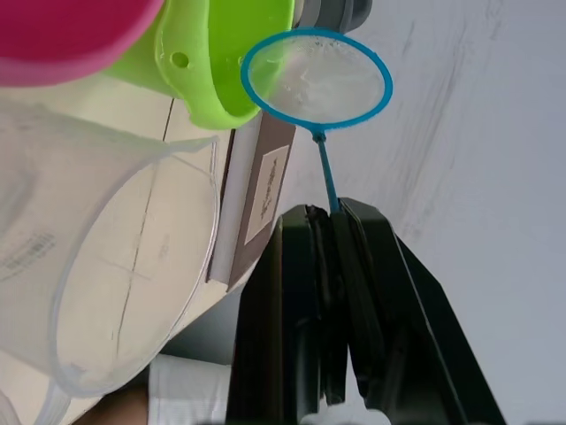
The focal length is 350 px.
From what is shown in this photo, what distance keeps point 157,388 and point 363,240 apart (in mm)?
686

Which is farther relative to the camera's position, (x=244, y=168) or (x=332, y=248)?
(x=244, y=168)

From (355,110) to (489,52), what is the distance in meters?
0.58

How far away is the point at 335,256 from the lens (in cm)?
7.0

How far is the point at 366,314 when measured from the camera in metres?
0.06

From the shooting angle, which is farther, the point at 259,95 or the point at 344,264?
the point at 259,95

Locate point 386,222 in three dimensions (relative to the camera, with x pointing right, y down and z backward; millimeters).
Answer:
(22, 3, -73)

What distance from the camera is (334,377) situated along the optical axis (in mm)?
65

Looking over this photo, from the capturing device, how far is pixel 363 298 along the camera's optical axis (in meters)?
0.06

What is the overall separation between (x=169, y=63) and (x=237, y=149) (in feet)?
1.00

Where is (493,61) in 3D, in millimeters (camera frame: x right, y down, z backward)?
(365, -259, -595)

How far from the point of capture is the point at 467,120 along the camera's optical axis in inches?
24.25

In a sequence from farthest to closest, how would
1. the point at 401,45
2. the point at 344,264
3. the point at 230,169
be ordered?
1. the point at 401,45
2. the point at 230,169
3. the point at 344,264

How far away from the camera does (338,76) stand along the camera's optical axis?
0.18m

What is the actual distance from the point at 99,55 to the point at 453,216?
2.180 ft

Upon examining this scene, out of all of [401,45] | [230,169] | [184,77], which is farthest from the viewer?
[401,45]

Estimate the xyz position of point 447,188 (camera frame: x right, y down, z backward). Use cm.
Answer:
(30.4, -4.1, -64.0)

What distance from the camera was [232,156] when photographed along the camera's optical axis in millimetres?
443

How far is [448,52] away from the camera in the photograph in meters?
0.61

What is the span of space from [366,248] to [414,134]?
25.14 inches

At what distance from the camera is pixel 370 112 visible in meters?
0.17

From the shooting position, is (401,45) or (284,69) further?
(401,45)

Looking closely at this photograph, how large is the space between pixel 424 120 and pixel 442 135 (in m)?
0.04
